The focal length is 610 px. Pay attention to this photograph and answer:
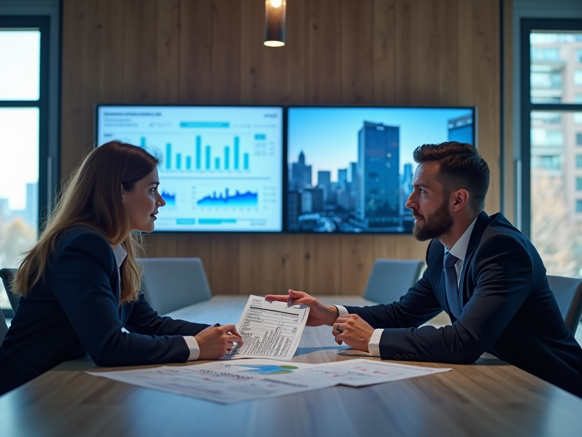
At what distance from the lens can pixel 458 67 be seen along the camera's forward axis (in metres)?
4.41

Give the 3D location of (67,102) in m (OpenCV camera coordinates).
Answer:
(-1.59, -0.82, 4.35)

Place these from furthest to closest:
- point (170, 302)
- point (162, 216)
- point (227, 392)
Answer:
point (162, 216), point (170, 302), point (227, 392)

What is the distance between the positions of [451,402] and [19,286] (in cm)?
106

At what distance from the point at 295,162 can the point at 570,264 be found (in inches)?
89.8

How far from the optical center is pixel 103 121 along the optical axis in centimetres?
422

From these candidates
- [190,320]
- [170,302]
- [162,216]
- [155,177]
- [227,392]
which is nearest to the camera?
[227,392]

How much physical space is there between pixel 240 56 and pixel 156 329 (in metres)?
2.96

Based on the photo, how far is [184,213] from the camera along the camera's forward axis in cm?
421

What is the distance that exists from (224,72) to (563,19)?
262cm

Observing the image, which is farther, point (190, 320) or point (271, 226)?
point (271, 226)

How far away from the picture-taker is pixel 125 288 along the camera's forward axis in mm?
1747

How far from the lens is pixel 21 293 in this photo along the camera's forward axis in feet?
4.90

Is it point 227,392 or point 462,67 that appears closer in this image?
point 227,392

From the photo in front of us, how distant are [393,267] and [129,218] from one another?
1965 millimetres

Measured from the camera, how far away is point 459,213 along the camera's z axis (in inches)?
72.2

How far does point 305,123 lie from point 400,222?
3.09 feet

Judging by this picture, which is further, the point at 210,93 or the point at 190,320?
the point at 210,93

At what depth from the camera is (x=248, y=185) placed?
13.8 ft

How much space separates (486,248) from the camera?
5.12ft

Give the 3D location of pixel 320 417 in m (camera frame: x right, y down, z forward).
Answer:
(0.04, 0.30, 0.92)

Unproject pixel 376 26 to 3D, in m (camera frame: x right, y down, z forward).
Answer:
(0.61, -1.37, 4.39)

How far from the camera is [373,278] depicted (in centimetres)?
357
